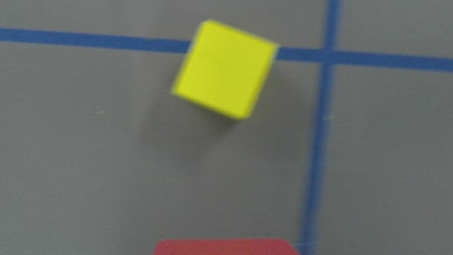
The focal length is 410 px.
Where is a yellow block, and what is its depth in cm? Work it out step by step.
Position in the image: (227, 62)
Edges: (209, 108), (240, 30)
Apparent size = √((240 - 209)² + (108 - 30)²) = 84 px
True size ≈ 5.0 cm
Depth = focal length × true size / apparent size = 410 × 5.0 / 84 = 24.4 cm
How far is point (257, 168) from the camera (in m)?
0.298
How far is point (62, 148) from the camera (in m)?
0.295
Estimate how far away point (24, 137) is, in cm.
29.4
